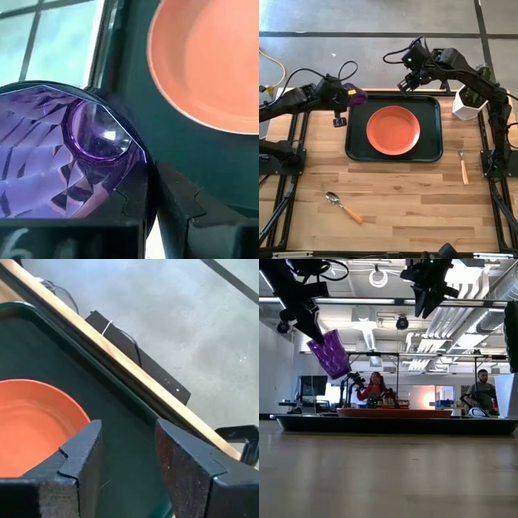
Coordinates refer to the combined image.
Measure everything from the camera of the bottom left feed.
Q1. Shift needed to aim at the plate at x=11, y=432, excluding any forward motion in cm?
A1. Shift 16.7 centimeters to the left and 13.8 centimeters down.

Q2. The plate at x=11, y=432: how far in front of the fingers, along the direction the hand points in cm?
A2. It's 22.7 centimeters.

